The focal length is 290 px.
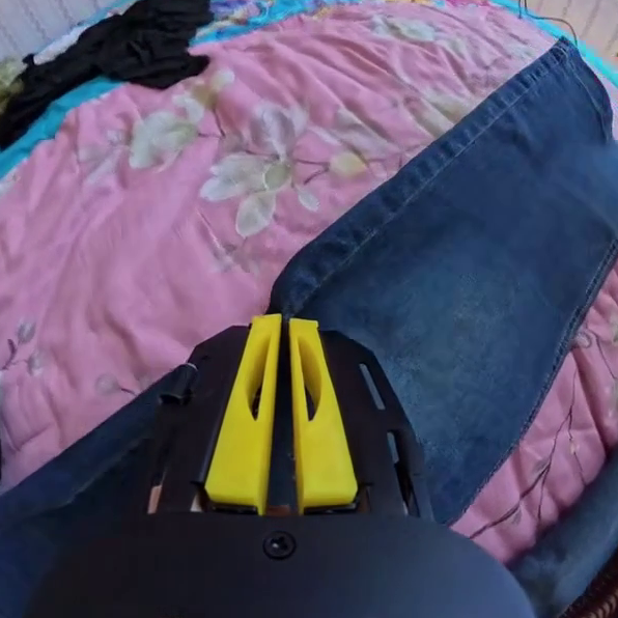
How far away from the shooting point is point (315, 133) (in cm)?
29.9

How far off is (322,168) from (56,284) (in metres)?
0.310

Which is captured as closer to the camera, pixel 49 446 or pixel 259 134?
pixel 49 446

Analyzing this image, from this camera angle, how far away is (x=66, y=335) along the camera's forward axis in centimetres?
22.1

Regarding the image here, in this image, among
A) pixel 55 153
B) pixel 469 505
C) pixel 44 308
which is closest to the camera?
pixel 469 505

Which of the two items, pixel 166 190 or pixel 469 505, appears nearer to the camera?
pixel 469 505

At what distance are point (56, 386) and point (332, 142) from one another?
14.96 inches

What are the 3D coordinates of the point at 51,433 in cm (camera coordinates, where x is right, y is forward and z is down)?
(-24.4, 19.4, 11.8)

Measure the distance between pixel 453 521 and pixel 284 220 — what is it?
0.291 m

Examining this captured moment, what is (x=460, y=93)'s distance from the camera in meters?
0.325

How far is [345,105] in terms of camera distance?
0.312 meters

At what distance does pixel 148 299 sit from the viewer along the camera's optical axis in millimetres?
228

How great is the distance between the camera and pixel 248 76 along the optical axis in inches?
12.75

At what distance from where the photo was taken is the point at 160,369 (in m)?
0.208

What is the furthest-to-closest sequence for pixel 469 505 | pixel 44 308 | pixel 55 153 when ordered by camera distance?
pixel 55 153
pixel 44 308
pixel 469 505

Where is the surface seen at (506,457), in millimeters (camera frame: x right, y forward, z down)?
(163, 190, 119)

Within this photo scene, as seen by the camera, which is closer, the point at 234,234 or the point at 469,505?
the point at 469,505

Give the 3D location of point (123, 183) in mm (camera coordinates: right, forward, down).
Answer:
(-212, 279, -148)

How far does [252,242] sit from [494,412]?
25.0 centimetres

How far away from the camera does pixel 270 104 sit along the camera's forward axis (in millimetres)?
310

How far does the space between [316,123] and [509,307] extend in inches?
11.08

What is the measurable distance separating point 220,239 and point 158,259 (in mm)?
61

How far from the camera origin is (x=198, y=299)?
9.09 inches
